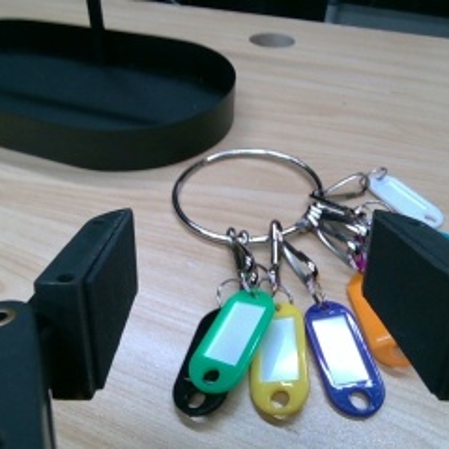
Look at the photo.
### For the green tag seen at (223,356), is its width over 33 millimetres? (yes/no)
No.

